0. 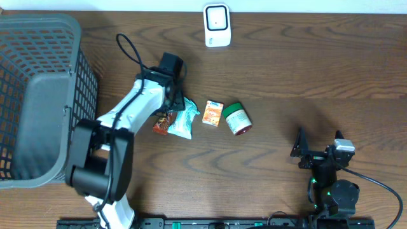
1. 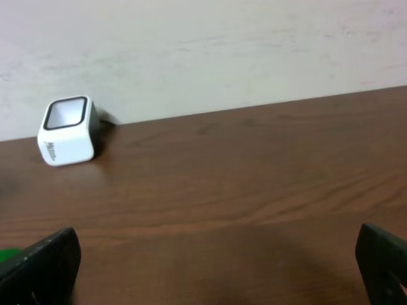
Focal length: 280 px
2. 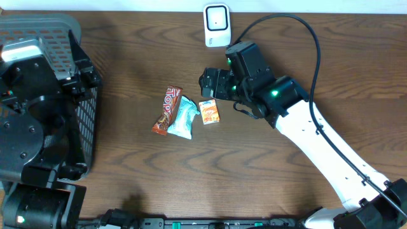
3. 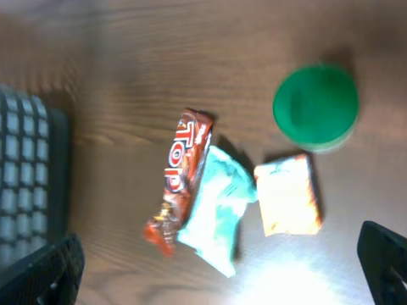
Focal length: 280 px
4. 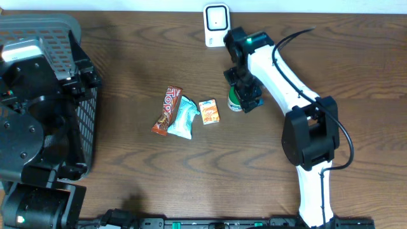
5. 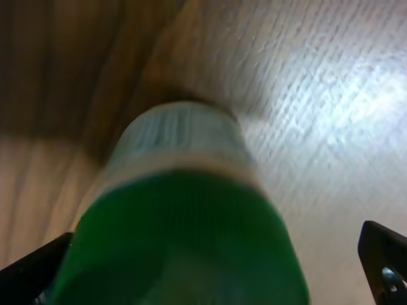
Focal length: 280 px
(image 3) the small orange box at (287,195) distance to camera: 27.1 cm.
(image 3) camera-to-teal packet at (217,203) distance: 28.9 cm.
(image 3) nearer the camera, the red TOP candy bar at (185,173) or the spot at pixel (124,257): The red TOP candy bar at (185,173).
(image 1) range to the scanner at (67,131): 47.9 cm.
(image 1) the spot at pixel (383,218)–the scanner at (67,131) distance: 48.4 cm.
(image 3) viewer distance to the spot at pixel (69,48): 49.5 cm.
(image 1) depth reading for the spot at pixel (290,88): 59.9 cm.
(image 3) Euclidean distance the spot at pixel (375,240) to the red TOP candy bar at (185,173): 26.9 cm.
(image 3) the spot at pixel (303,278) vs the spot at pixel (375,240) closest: The spot at pixel (375,240).
